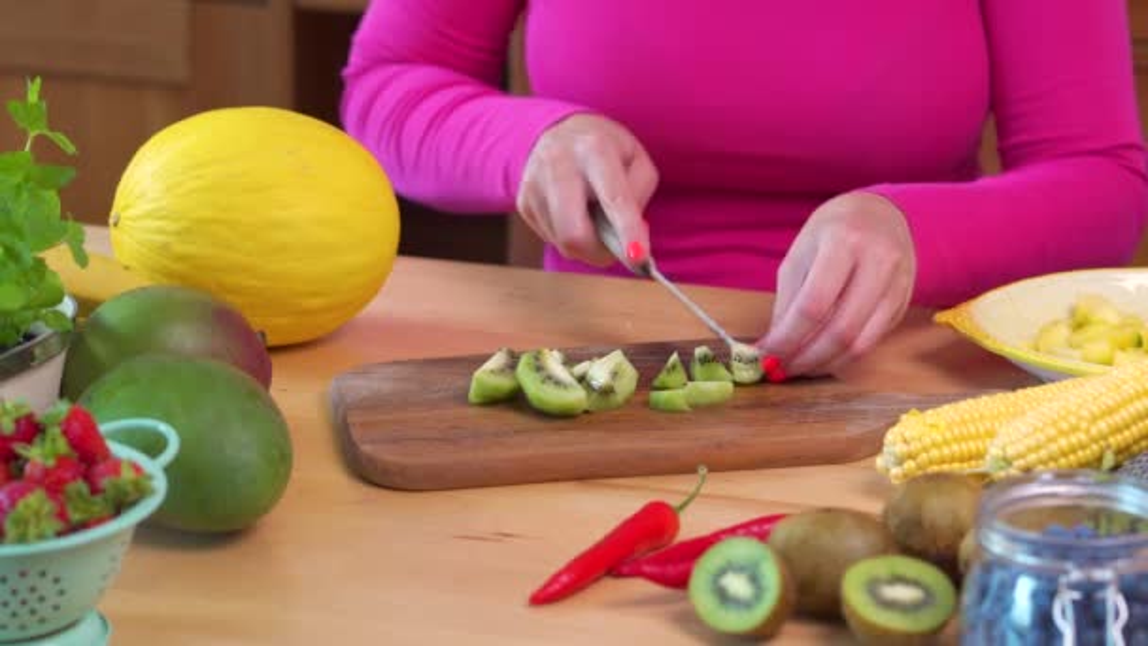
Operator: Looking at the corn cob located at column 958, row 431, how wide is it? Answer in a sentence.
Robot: The width of the corn cob located at column 958, row 431 is 0.04 meters.
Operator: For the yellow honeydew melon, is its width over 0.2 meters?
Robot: no
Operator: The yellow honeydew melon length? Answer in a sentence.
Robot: The maximum extent of the yellow honeydew melon is roughly 0.19 meters.
